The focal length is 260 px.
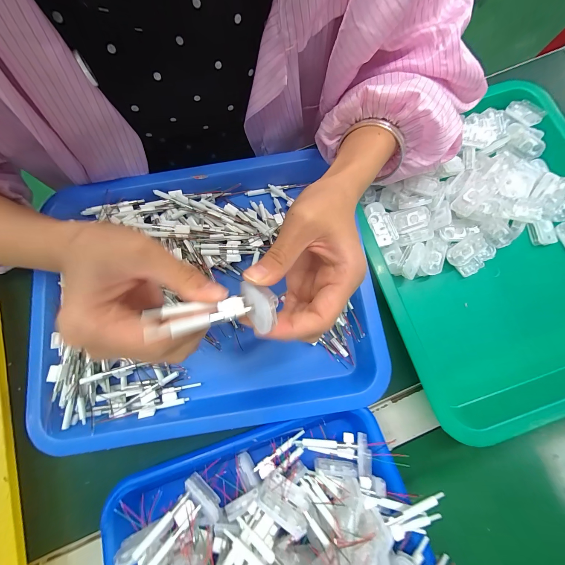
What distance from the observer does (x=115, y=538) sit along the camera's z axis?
0.213 metres

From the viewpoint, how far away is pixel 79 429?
240 millimetres

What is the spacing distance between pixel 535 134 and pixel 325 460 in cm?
41.3

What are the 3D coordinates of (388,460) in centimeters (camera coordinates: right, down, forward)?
(8.9, 15.0, 21.5)

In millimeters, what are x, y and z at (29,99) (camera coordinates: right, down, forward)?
(-177, -127, 179)

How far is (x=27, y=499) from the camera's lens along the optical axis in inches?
9.52

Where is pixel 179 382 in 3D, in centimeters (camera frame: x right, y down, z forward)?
(-10.5, 10.1, 26.0)

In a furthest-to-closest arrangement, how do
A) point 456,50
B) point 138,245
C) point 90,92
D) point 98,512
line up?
point 98,512 → point 456,50 → point 90,92 → point 138,245

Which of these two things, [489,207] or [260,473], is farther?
[489,207]

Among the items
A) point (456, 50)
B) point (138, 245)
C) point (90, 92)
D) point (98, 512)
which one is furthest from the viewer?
point (98, 512)

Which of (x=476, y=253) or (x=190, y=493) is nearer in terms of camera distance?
(x=190, y=493)

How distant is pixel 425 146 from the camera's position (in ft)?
0.742

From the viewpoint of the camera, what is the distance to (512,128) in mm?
296

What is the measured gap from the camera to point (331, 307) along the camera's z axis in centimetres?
15.3

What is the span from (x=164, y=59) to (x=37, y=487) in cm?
39.7

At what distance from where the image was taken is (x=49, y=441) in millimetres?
225

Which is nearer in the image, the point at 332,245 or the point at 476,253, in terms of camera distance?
the point at 332,245

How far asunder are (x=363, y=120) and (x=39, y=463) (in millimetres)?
438

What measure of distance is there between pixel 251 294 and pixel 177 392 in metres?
0.172

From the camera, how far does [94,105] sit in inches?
7.62

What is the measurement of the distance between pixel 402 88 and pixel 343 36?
0.065 m

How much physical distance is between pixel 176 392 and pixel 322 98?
0.328m

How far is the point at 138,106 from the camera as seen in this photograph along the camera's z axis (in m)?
0.217
